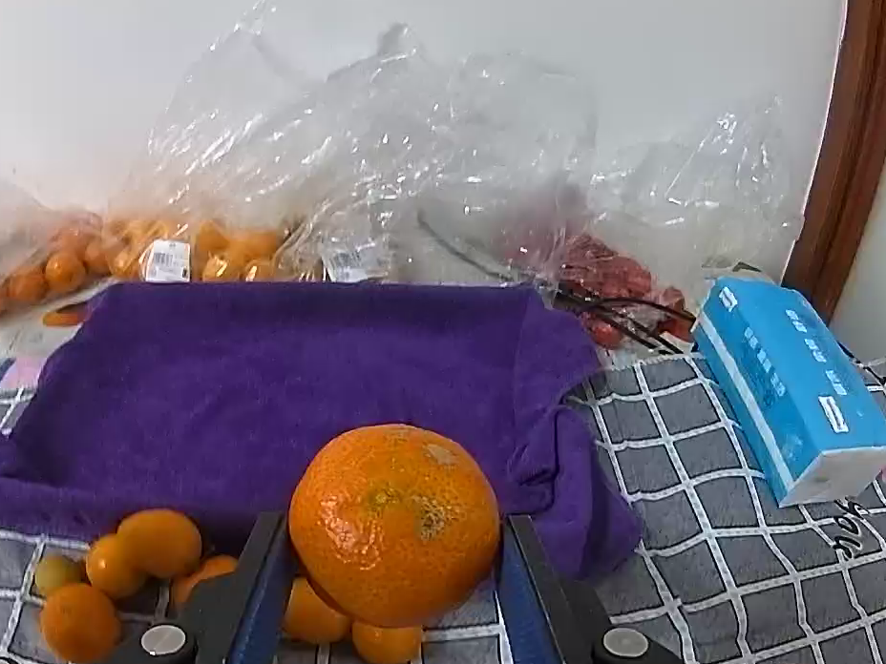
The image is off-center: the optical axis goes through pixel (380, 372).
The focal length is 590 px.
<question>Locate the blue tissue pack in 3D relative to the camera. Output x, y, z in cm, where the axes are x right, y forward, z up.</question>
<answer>(23.5, 26.4, -3.3)</answer>
